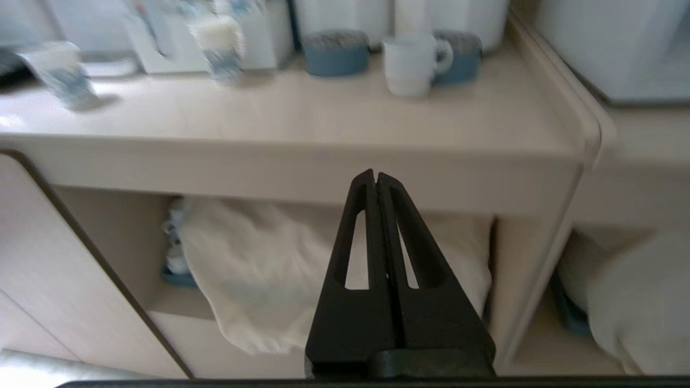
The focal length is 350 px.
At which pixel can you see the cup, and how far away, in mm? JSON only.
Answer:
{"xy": [410, 63], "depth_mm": 488}

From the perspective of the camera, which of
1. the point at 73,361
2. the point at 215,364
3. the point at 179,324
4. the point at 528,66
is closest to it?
the point at 528,66

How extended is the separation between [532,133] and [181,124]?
18.70 inches

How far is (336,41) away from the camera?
2.070ft

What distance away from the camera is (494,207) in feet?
1.489

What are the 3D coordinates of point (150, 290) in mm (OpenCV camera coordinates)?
(-486, 234, 859)

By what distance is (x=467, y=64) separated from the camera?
0.544 meters

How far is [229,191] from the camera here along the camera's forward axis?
0.524 m

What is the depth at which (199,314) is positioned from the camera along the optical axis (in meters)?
0.828

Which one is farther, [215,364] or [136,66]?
[215,364]

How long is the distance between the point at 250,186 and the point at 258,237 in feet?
0.968

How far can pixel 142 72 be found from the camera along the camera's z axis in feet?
2.369

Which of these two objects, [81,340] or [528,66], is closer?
[528,66]

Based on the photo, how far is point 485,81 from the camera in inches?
21.89

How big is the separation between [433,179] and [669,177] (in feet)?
0.815

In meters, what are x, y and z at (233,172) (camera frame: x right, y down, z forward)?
(-0.161, -0.033, 0.498)

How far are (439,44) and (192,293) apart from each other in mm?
786

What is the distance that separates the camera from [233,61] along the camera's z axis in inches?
23.72
